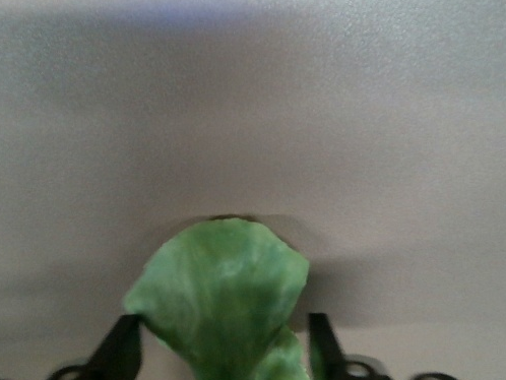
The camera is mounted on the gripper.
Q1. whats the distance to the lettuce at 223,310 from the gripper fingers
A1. Close to 3.9 centimetres.

